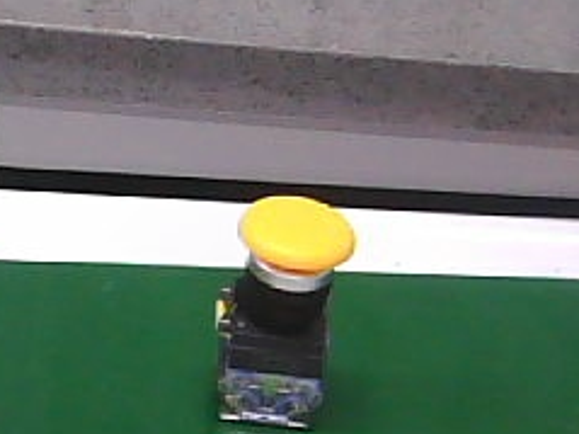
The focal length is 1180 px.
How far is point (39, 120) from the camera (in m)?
0.61
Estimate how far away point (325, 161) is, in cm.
65.3
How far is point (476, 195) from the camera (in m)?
0.68
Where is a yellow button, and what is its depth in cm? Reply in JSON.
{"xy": [294, 233], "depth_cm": 37.6}
